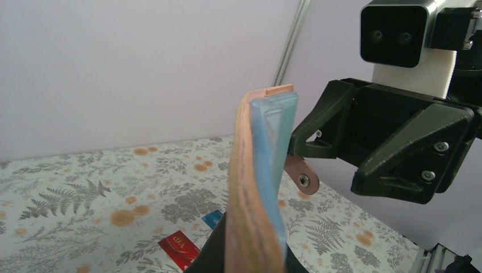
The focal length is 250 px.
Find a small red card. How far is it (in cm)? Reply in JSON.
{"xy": [181, 249], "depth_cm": 46.0}
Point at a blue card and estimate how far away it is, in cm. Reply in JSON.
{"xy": [210, 218], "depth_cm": 55.4}
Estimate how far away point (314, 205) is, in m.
0.720
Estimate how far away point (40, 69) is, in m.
0.505
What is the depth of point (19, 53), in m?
0.472
